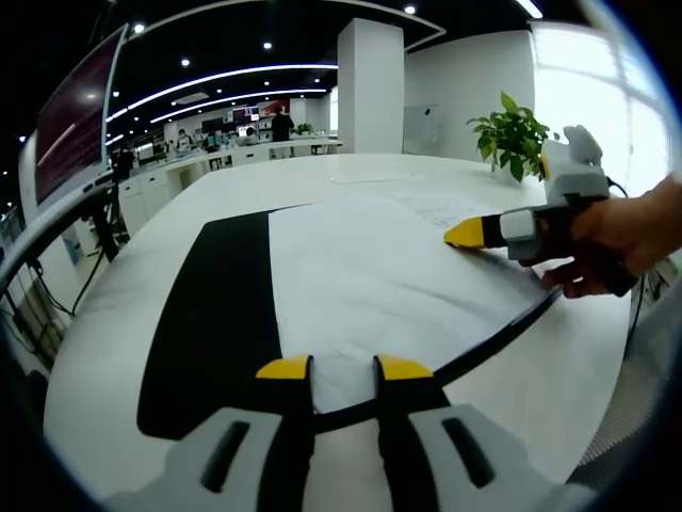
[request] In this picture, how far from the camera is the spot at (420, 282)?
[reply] roughly 17.6 centimetres
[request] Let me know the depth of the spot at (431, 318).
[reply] roughly 14.3 centimetres
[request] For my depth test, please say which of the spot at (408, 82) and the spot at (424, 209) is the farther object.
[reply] the spot at (408, 82)
